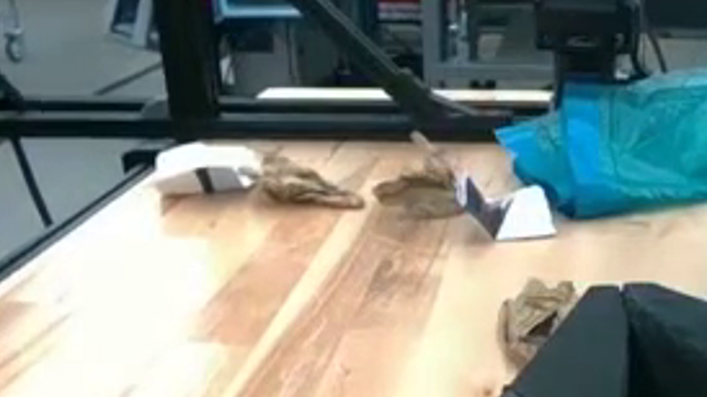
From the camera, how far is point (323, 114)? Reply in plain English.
From the lens, point (323, 114) is about 32.3 inches away.

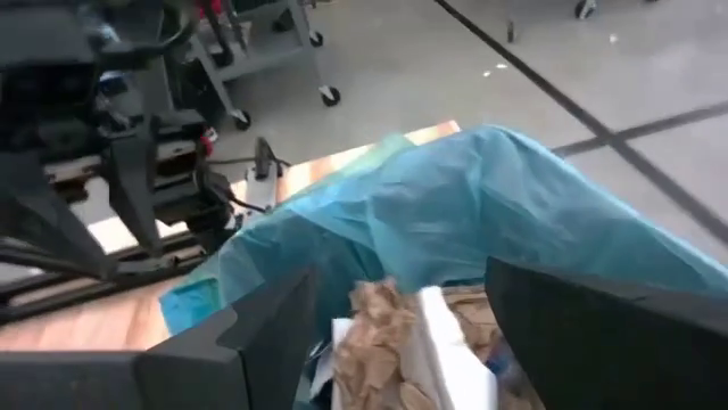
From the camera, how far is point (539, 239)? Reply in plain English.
From the lens, point (539, 239) is about 7.7 inches away.

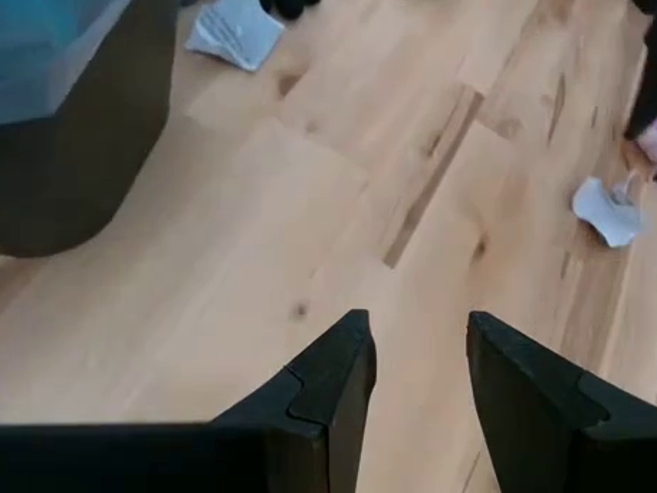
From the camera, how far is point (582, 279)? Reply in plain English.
From the lens, point (582, 279) is about 13.9 inches away.

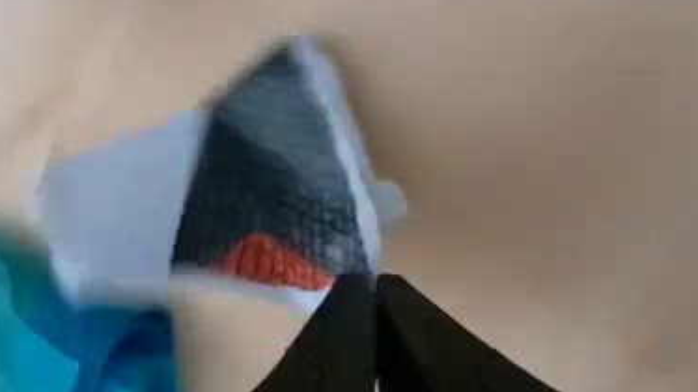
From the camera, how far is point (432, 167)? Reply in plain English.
From the lens, point (432, 167) is about 5.0 inches away.

